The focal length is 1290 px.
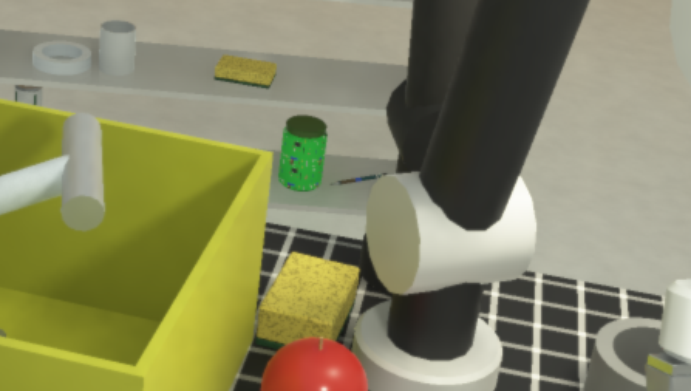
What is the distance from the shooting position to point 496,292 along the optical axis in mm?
1158

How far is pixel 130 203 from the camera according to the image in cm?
100.1

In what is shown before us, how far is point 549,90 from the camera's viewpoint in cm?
86.3

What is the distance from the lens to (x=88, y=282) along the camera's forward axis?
1041 millimetres

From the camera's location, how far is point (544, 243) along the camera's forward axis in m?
2.512

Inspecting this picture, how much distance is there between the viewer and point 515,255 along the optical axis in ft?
3.131

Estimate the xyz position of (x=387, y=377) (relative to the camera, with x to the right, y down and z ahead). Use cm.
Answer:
(3.1, 13.8, 98.0)

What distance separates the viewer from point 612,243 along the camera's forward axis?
254.7 centimetres

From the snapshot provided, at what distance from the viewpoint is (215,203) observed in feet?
3.237

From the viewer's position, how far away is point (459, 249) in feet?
3.054
